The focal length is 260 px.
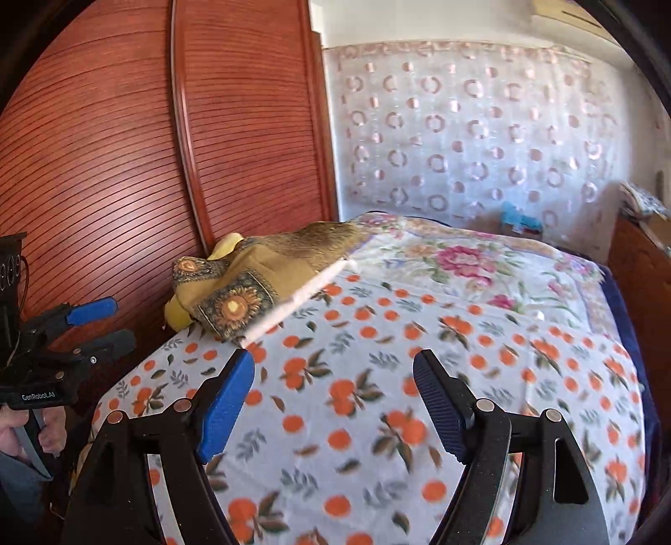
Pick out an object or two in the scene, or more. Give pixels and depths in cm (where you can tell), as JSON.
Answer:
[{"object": "yellow plush toy", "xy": [178, 315], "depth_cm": 64.0}, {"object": "floral blanket", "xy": [482, 260]}, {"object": "reddish slatted wardrobe", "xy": [209, 147], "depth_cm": 80.1}, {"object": "orange-print sheet", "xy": [357, 419], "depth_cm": 22.8}]

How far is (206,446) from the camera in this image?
0.061 metres

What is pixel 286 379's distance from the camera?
278 millimetres

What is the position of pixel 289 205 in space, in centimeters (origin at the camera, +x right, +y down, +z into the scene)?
(-22.5, -41.2, 126.6)

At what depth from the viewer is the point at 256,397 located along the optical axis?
0.255 meters

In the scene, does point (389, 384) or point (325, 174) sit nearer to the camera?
point (389, 384)

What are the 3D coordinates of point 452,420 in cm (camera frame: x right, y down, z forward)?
(4.0, 4.6, 7.3)

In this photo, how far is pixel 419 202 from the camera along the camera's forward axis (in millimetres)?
1582

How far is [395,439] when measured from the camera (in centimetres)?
20.5

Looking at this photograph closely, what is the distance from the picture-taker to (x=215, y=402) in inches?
3.01

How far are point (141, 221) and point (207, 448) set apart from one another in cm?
91.5

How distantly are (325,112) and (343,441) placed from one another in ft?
5.273

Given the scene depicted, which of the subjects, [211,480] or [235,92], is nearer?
[211,480]

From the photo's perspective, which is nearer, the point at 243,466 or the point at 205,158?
the point at 243,466

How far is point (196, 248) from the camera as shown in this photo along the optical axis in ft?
2.966

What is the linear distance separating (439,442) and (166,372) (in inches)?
13.09

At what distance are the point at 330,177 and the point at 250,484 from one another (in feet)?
5.155

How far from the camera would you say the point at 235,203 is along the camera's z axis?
98.5 centimetres
